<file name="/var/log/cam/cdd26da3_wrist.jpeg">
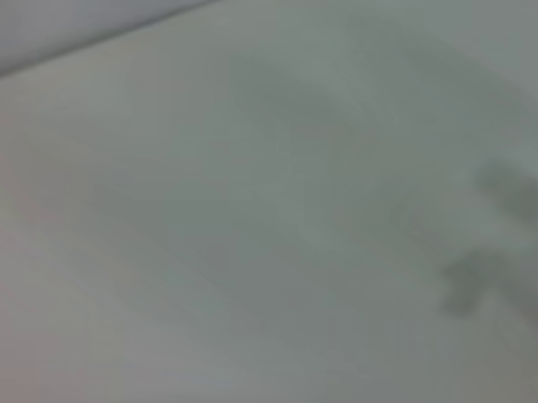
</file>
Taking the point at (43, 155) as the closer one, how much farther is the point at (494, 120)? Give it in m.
0.180m
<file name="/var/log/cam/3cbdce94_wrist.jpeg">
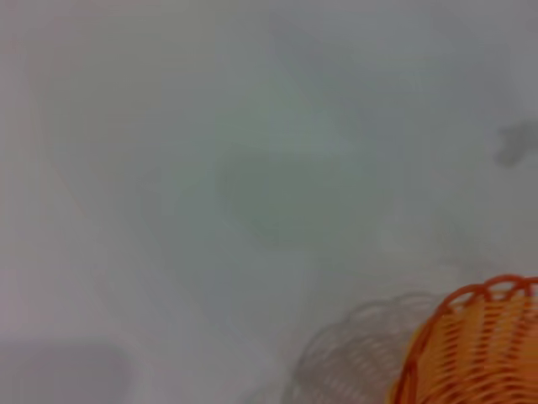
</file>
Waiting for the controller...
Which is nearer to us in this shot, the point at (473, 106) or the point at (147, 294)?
the point at (147, 294)
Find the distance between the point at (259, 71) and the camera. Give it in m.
0.360m
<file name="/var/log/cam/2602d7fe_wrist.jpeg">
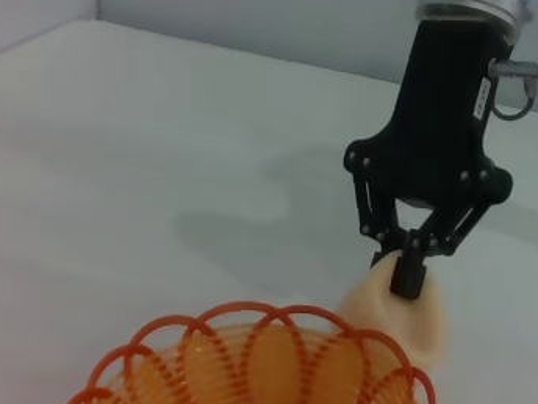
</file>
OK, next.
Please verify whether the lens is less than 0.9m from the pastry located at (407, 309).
yes
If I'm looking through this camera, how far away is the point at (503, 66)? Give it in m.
0.485m
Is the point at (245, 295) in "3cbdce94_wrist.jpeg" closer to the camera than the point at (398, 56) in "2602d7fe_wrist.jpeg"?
yes
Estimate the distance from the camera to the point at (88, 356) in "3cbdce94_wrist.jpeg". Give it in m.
0.263m
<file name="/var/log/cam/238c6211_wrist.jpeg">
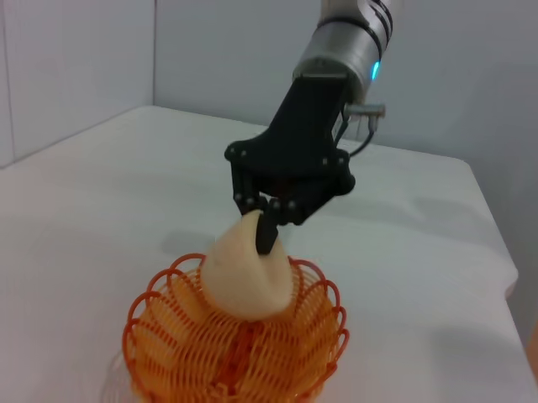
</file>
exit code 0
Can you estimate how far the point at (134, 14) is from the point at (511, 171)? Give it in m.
0.701m
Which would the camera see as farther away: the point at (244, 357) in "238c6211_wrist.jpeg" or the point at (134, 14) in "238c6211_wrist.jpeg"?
the point at (134, 14) in "238c6211_wrist.jpeg"
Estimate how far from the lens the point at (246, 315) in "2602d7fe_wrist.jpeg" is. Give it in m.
0.509m
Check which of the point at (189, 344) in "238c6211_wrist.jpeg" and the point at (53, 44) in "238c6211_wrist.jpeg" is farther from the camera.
the point at (53, 44) in "238c6211_wrist.jpeg"
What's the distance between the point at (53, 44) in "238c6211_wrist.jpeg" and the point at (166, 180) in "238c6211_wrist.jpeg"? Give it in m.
0.228m
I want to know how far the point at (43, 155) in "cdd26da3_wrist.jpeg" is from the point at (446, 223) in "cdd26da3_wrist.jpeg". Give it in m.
0.245m
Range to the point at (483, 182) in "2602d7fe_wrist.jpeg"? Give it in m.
0.477m
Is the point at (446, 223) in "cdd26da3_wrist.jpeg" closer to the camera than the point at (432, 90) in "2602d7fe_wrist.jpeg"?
no
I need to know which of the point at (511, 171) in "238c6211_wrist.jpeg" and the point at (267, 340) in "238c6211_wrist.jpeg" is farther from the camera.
the point at (511, 171) in "238c6211_wrist.jpeg"
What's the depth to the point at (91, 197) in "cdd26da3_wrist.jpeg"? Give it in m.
0.504m
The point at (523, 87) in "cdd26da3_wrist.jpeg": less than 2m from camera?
yes
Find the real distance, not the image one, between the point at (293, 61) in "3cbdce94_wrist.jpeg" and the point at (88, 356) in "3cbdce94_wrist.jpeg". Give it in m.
0.239m
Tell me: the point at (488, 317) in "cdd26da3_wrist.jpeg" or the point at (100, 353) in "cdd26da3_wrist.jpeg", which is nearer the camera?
the point at (100, 353) in "cdd26da3_wrist.jpeg"
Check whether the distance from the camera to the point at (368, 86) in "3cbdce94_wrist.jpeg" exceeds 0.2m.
yes
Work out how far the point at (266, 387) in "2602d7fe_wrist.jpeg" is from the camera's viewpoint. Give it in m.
0.430m
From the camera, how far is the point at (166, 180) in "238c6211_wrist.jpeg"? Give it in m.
0.676m
